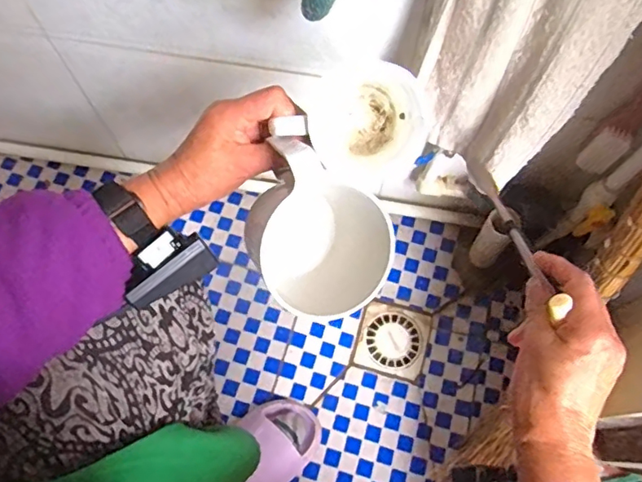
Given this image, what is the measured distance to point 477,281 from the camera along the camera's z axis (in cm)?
88.0

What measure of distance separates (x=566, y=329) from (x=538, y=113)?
24.8 cm

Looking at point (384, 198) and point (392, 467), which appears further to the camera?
point (384, 198)

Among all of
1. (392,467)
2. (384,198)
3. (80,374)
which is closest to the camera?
(80,374)

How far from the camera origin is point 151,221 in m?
0.395

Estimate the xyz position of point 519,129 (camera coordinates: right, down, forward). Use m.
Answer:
(0.202, -0.114, 0.539)

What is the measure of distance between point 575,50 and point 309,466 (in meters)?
0.637

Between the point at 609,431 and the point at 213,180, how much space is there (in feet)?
2.151

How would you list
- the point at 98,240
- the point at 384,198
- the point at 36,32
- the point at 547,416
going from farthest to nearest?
the point at 384,198
the point at 36,32
the point at 98,240
the point at 547,416

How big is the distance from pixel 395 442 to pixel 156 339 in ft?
1.611

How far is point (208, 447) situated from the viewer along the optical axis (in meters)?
0.481

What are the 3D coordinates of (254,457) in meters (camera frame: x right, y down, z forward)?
(-0.069, 0.225, 0.561)

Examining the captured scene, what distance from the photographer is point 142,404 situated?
0.433 meters

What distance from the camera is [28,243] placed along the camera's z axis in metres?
0.348

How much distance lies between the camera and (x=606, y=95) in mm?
608

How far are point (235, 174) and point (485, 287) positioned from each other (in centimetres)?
59.2

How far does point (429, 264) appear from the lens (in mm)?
903

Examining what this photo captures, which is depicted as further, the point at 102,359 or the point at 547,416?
the point at 102,359

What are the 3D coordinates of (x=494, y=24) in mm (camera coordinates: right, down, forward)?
(151, -189, 462)

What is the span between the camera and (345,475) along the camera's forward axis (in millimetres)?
779

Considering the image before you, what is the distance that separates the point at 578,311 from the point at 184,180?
28.8 cm

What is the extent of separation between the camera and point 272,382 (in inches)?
32.37

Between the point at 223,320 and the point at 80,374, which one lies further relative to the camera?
the point at 223,320
